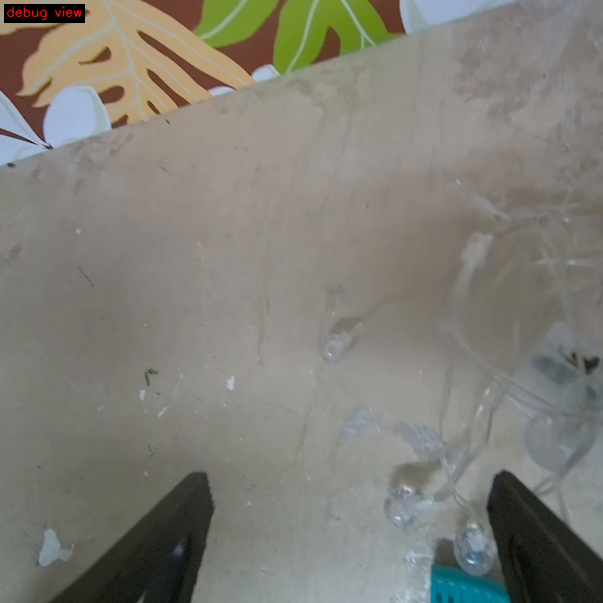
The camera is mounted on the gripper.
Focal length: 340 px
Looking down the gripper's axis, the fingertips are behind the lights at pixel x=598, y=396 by 62 mm.
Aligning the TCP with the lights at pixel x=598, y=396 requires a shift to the right.
